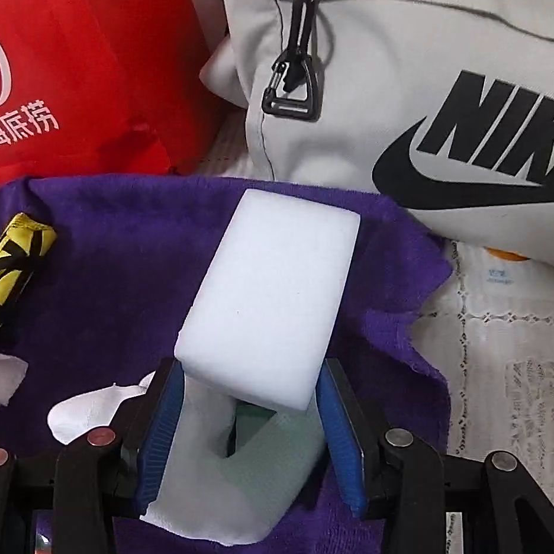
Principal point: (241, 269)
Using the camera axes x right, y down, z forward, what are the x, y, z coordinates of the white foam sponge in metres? (0.001, 0.020, 0.114)
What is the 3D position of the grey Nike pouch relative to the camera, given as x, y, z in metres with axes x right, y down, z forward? (0.117, -0.072, 0.106)
